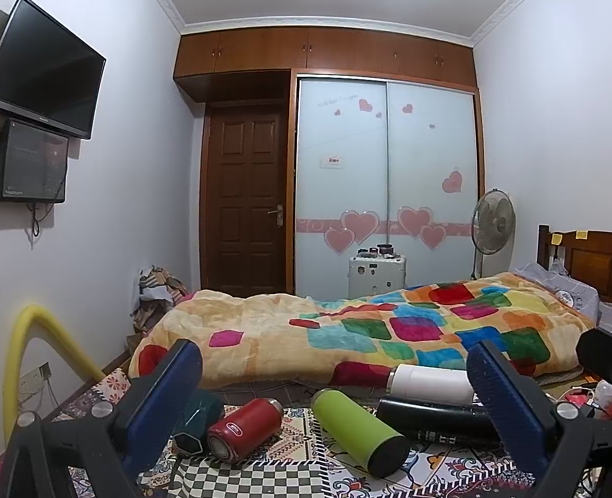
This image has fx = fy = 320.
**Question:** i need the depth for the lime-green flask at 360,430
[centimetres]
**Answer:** Approx. 35.0 cm.

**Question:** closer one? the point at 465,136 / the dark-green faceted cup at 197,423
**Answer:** The dark-green faceted cup at 197,423.

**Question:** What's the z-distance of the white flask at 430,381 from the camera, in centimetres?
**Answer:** Approx. 43.7 cm.

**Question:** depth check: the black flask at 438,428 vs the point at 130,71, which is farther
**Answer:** The point at 130,71.

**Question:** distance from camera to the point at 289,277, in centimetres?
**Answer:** Approx. 236.8 cm.

